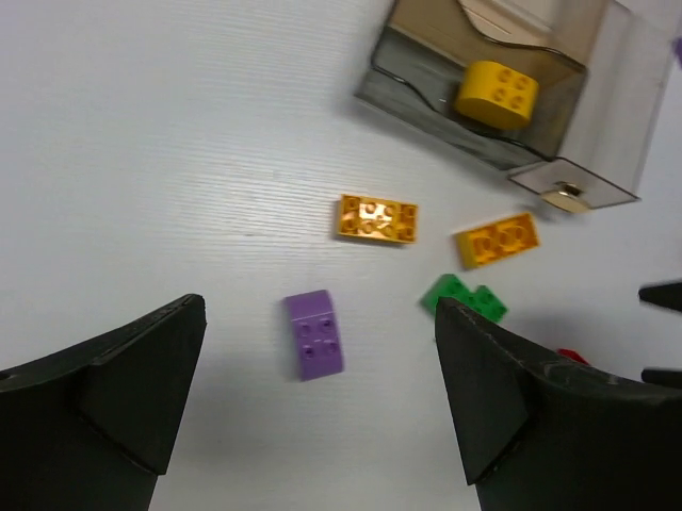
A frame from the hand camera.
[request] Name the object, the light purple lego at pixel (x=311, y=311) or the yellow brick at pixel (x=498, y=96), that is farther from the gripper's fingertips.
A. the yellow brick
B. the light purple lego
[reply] A
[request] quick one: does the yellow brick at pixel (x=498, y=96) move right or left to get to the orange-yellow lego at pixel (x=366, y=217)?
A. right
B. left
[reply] B
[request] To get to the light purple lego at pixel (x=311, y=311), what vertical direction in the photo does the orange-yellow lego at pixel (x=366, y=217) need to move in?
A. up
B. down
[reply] B
